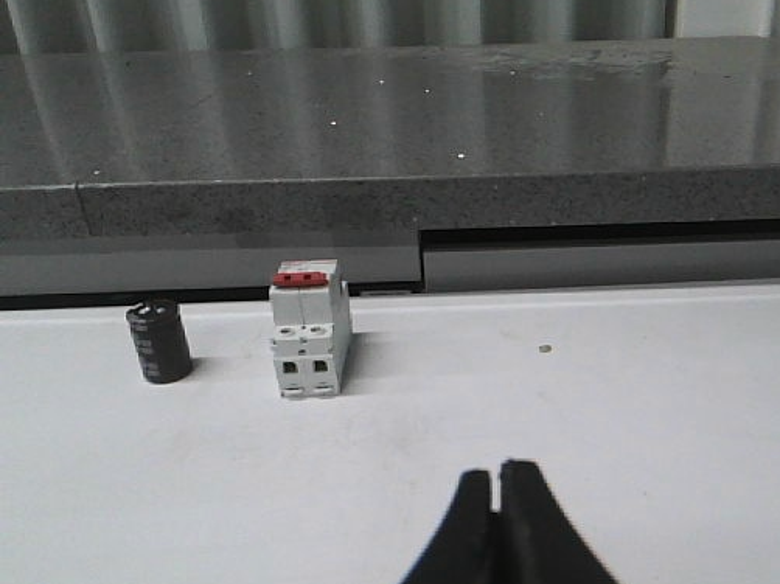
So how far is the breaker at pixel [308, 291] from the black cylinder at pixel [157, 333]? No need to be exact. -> It's about 0.10m.
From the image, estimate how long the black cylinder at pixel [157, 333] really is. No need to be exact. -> Best guess, 0.05m.
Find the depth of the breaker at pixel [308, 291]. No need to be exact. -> That's 0.45m.
